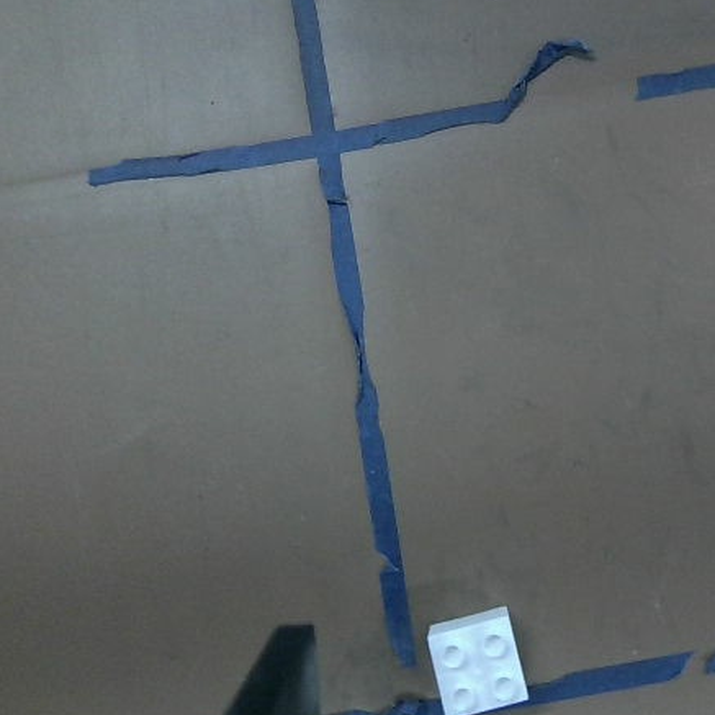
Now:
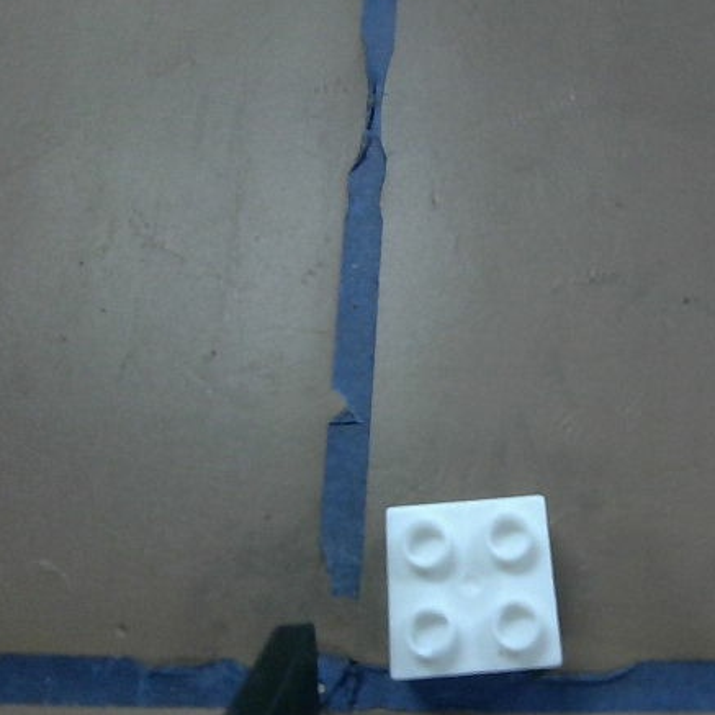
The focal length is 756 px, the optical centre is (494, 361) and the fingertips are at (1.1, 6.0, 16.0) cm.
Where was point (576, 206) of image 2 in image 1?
[503, 409]
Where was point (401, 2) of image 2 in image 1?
[361, 268]
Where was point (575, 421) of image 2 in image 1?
[519, 548]
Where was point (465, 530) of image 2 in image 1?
[470, 643]
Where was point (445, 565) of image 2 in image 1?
[464, 663]
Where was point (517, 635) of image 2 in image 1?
[504, 690]
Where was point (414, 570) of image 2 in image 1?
[448, 668]
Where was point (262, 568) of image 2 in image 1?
[360, 660]
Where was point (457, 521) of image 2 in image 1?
[465, 638]
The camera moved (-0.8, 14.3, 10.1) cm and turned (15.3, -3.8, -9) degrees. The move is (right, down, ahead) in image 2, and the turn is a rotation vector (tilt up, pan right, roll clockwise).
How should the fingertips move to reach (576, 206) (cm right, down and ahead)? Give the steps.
Match in image 1: (503, 409)
Lens distortion: small
Without the rotation = (503, 409) rotated by (-15.3, 3.8, 9) degrees = (531, 625)
Parallax in y = 625 - 206 = 419 px
Pixels from centre = 625 - 361 = 264 px
Depth = (focal length * move down - pixels from centre * move ahead) / parallax = (756 * 14.3 - 264 * 10.1) / 419 = (10810.8 - 2666.4) / 419 = 8144.4 / 419 = 19.4 cm
Right of the camera = (x - centre x) * depth / focal length = (576 - 494) * 19.4 / 756 = 2.1 cm
Down from the camera = (y - centre y) * depth / focal length = (206 - 361) * 19.4 / 756 = -4.0 cm
Offset = (right, down, depth) - fingertips = (2.1, -4.0, 19.4) - (1.1, 6.0, 16.0) = (1.0, -10.0, 3.4) cm
Between the fingers? no
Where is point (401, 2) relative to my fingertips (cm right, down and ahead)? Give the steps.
Match in image 1: (361, 268)
Lens distortion: small
Without the rotation = (361, 268) rotated by (-15.3, 3.8, 9) degrees = (412, 455)
Parallax in y = 455 - 2 = 453 px
Pixels from centre = 455 - 361 = 94 px
Depth = (focal length * move down - pixels from centre * move ahead) / parallax = (756 * 14.3 - 94 * 10.1) / 453 = (10810.8 - 949.4) / 453 = 9861.4 / 453 = 21.8 cm
Right of the camera = (x - centre x) * depth / focal length = (401 - 494) * 21.8 / 756 = -2.7 cm
Down from the camera = (y - centre y) * depth / focal length = (2 - 361) * 21.8 / 756 = -10.4 cm
Offset = (right, down, depth) - fingertips = (-2.7, -10.4, 21.8) - (1.1, 6.0, 16.0) = (-3.8, -16.4, 5.8) cm
Between the fingers? no
